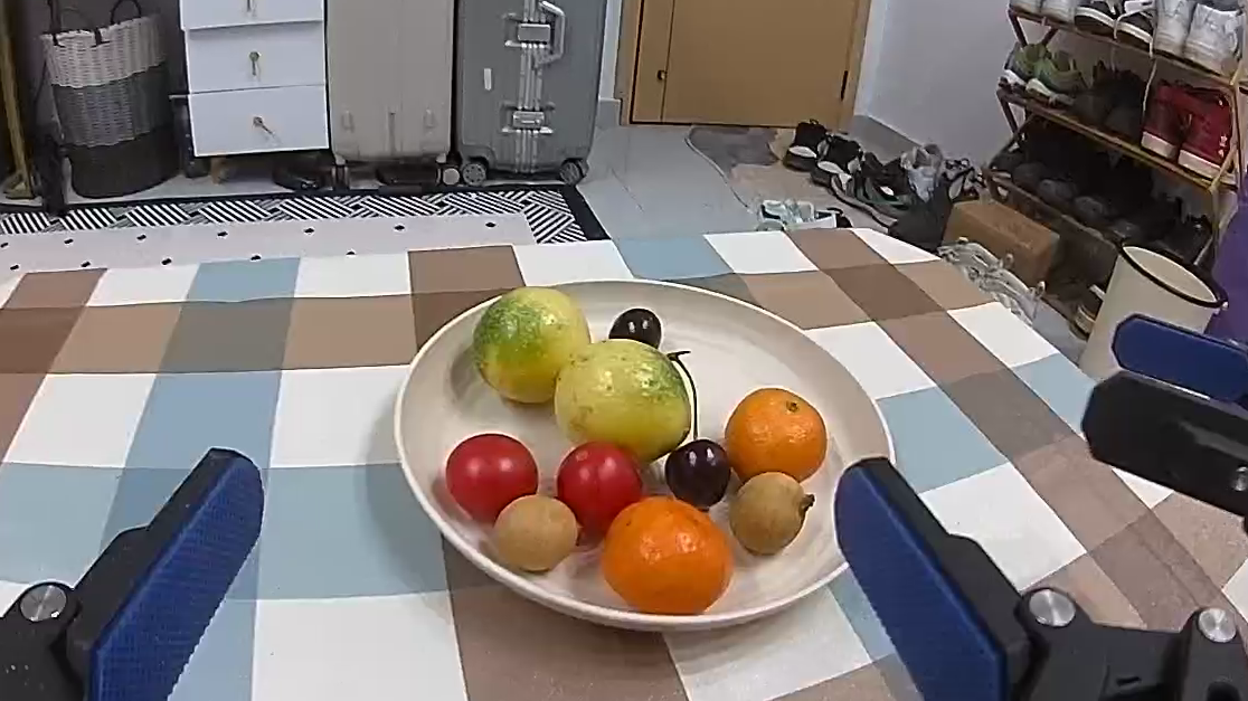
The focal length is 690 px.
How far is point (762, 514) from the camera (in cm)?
28.0
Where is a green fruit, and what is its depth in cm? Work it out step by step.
Pixel: (531, 330)
Endpoints: (494, 389), (559, 292)
Apparent size = sqrt((559 - 494)^2 + (389 - 292)^2) = 117 px
True size: about 6.2 cm
Depth = focal length * true size / apparent size = 690 * 6.2 / 117 = 36.6 cm
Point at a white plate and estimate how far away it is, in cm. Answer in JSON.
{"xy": [743, 350], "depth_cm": 41.9}
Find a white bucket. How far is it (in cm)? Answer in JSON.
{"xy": [1134, 285], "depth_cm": 115.4}
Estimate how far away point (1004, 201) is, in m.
1.916
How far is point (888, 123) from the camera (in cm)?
280.8
